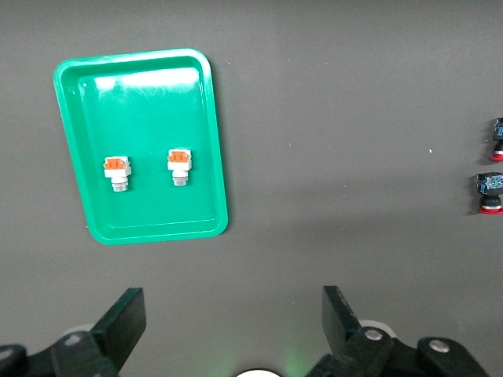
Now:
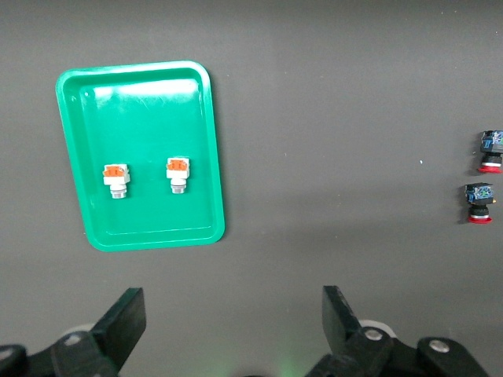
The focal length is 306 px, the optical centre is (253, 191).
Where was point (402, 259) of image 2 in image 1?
[410, 251]
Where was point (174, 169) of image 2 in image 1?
[176, 161]
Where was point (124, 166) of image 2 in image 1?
[125, 158]
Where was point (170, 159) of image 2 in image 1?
[171, 151]
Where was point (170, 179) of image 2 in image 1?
[171, 171]
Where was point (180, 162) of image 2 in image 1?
[181, 154]
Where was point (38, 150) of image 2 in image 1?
[38, 143]
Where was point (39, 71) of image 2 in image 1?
[37, 62]
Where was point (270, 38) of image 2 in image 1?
[273, 24]
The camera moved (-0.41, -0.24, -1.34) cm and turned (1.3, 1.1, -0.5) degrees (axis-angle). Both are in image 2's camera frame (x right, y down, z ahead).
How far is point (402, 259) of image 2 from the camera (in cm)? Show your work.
Same point in image 1: (410, 251)
Lens distortion: small
Without the rotation = (410, 251) rotated by (-1.3, -1.1, 0.5) degrees = (403, 259)
Parallax in x = 403 - 402 = 1 px, too small to triangulate
Estimated depth: about 63.0 cm
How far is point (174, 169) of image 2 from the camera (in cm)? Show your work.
Same point in image 1: (176, 161)
Lens distortion: small
Without the rotation = (176, 161) rotated by (-1.3, -1.1, 0.5) degrees = (170, 167)
Parallax in x = 170 - 174 = -4 px, too small to triangulate
Estimated depth: about 54.9 cm
